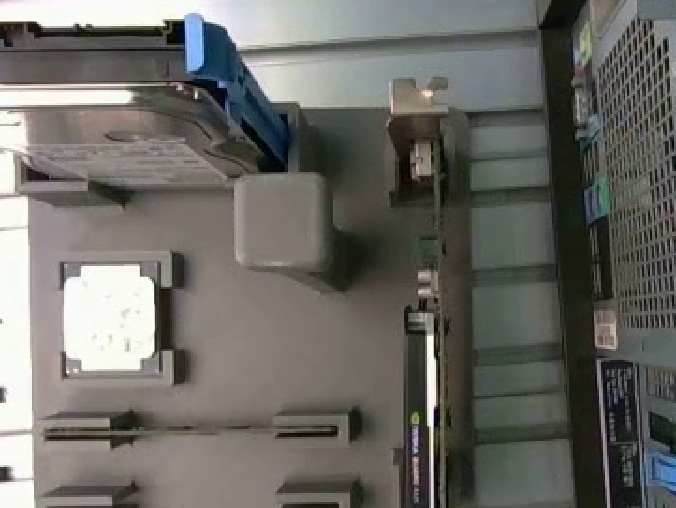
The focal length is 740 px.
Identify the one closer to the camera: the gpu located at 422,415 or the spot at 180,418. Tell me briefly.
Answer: The gpu located at 422,415, it seems.
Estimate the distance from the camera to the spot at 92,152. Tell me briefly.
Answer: Roughly 29.7 cm from the viewpoint.
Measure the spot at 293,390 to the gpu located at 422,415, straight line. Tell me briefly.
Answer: ~9.8 cm
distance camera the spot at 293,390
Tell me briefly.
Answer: Around 36.7 cm.
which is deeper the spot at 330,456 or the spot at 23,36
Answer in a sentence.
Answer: The spot at 330,456 is further away.
